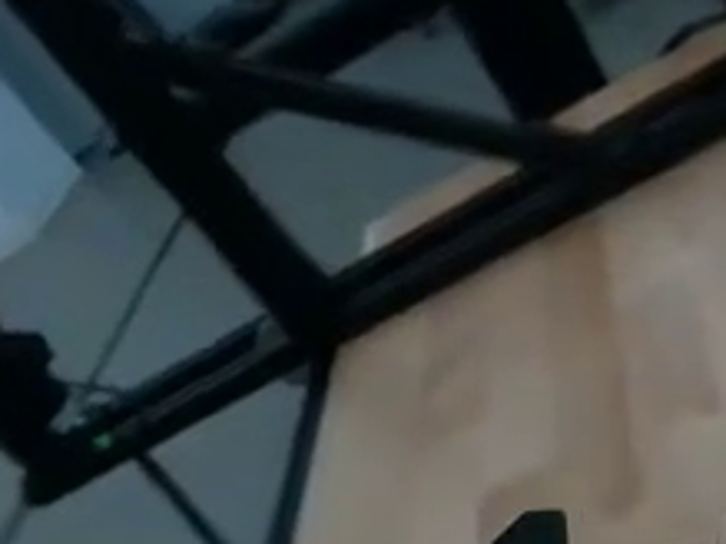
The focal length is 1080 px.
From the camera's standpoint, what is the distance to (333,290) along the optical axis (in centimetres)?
75.4

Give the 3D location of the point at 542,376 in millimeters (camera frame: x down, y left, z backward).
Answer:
(55, -96, -562)

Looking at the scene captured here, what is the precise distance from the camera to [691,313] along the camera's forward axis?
52.1 cm

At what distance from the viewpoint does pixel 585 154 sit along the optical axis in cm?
68.2

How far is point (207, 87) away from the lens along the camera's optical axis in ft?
2.228

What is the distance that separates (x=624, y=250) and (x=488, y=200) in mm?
147

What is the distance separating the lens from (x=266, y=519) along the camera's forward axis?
62.4 centimetres

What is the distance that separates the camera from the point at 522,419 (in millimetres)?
541

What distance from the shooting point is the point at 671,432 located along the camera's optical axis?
458 mm

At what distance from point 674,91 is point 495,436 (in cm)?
29.3

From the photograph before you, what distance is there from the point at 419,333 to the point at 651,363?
0.687ft

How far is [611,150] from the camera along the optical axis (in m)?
0.680

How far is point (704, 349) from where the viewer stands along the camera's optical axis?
49.2 centimetres

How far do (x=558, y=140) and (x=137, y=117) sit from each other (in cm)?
25.8

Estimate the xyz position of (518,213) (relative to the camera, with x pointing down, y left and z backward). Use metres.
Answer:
(-0.038, -0.104, -0.704)

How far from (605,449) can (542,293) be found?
0.171m

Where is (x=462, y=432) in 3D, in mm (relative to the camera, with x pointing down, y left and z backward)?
(86, -54, -566)
